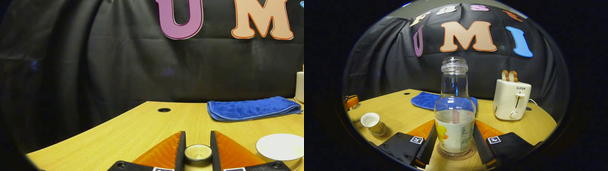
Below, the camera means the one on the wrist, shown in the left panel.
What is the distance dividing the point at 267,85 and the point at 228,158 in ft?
2.05

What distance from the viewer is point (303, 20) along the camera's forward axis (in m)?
0.31

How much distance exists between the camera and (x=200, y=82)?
625mm

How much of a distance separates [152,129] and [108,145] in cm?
14.7

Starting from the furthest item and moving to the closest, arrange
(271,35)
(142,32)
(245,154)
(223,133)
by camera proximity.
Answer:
(142,32), (271,35), (223,133), (245,154)

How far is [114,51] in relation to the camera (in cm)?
68.9

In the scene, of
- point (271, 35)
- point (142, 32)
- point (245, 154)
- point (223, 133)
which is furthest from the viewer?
point (142, 32)

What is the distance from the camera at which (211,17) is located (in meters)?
0.52

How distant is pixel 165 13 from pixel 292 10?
2.242ft

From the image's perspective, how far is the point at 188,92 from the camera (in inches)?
25.97

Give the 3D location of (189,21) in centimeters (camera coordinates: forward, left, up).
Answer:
(55.6, -15.3, 33.0)

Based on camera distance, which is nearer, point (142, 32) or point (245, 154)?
point (245, 154)

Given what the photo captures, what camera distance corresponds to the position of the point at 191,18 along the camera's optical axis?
53.8 centimetres

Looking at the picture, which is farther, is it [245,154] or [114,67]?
[114,67]

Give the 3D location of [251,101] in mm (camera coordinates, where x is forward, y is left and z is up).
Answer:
(459, -393, -85)

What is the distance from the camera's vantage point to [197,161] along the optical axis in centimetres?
9.9

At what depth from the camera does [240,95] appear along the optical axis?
0.56 meters

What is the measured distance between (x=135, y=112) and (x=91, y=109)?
26.3 centimetres

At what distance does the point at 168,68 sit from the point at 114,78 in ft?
0.93

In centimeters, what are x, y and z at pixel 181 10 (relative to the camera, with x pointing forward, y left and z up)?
(56.9, -11.6, 40.3)

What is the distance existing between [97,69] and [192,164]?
0.65m

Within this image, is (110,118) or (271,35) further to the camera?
(110,118)

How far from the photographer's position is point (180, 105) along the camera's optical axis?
2.105 ft
